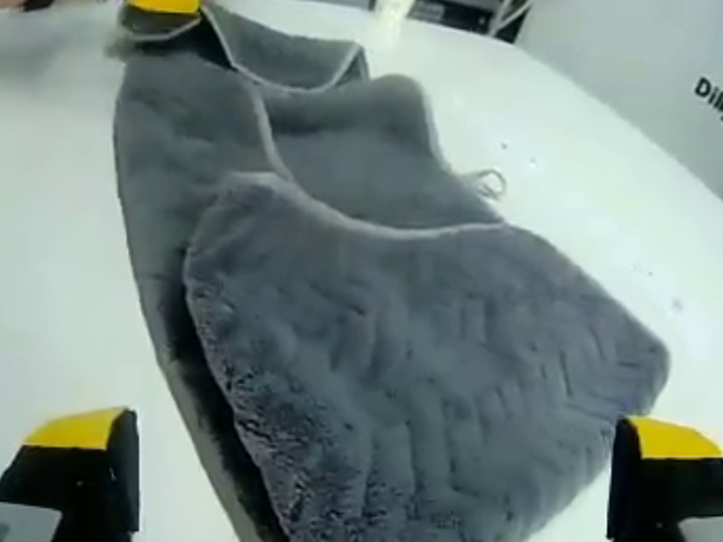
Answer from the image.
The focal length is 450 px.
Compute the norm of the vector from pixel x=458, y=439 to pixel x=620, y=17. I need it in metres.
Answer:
About 2.727 m
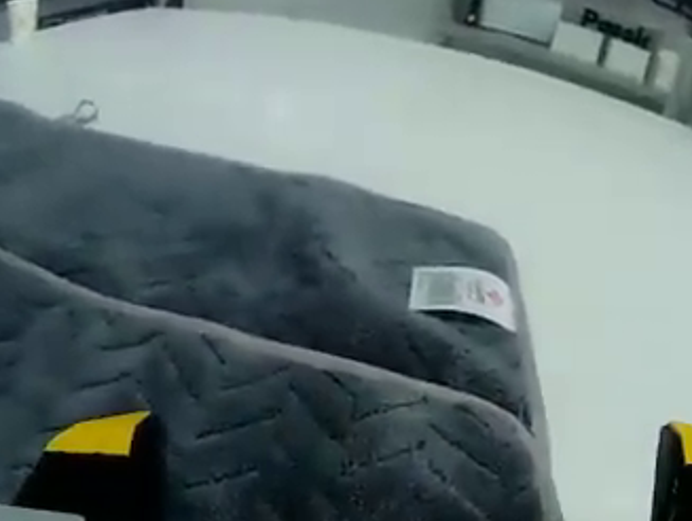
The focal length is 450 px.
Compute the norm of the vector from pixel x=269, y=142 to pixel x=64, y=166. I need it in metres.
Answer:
About 0.153 m
